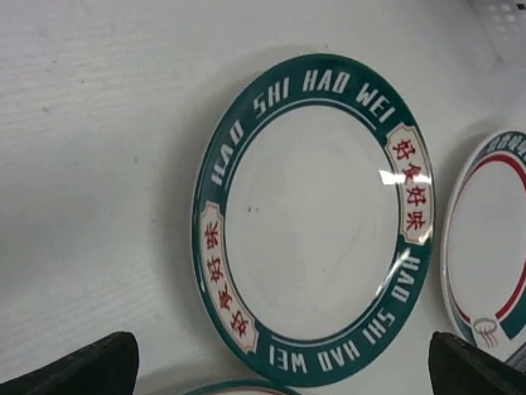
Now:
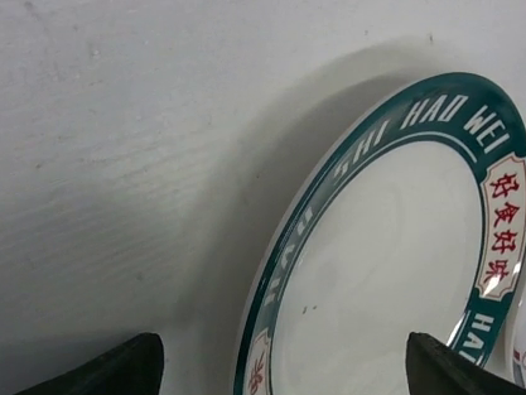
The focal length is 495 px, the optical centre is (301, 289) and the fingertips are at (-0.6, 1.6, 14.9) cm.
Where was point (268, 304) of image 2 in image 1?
[216, 183]
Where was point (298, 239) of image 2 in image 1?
[235, 146]
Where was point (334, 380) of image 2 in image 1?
[281, 275]
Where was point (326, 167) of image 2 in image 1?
[243, 96]
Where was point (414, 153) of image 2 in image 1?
[321, 113]
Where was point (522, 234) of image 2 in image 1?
[429, 189]
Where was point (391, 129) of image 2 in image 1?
[295, 88]
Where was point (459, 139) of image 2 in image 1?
[356, 109]
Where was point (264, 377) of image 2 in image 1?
[219, 243]
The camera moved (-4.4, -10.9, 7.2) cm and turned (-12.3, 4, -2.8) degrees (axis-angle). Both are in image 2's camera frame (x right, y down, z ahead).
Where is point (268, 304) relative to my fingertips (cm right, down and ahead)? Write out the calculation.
In image 1: (216, 183)
Lens distortion: small
Corrected for the turn = (216, 183) rotated by (12.3, -4, 2.8) degrees = (181, 57)
Shift in y = 57 - 304 = -247 px
Pixels from centre = 57 - 289 = -232 px
Depth = (focal length * move down - pixels from centre * move ahead) / shift = (495 * (-10.9) - (-232) * 7.2) / (-247) = (-5395.5 - (-1670.4)) / (-247) = -3725.1 / (-247) = 15.1 cm
Right of the camera = (x - centre x) * depth / focal length = (268 - 301) * 15.1 / 495 = -1.0 cm
Down from the camera = (y - centre y) * depth / focal length = (304 - 289) * 15.1 / 495 = 0.5 cm
Offset = (right, down, depth) - fingertips = (-1.0, 0.5, 15.1) - (-0.6, 1.6, 14.9) = (-0.4, -1.1, 0.2) cm
Between the fingers? maybe
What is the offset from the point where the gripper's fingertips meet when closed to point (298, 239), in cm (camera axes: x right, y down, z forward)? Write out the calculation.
In image 1: (235, 146)
Lens distortion: small
Corrected for the turn = (235, 146) rotated by (12.3, -4, 2.8) degrees = (202, 14)
Shift in y = 14 - 239 = -225 px
Pixels from centre = 14 - 289 = -275 px
Depth = (focal length * move down - pixels from centre * move ahead) / shift = (495 * (-10.9) - (-275) * 7.2) / (-225) = (-5395.5 - (-1980)) / (-225) = -3415.5 / (-225) = 15.2 cm
Right of the camera = (x - centre x) * depth / focal length = (298 - 301) * 15.2 / 495 = -0.1 cm
Down from the camera = (y - centre y) * depth / focal length = (239 - 289) * 15.2 / 495 = -1.5 cm
Offset = (right, down, depth) - fingertips = (-0.1, -1.5, 15.2) - (-0.6, 1.6, 14.9) = (0.5, -3.1, 0.3) cm
Between the fingers? no
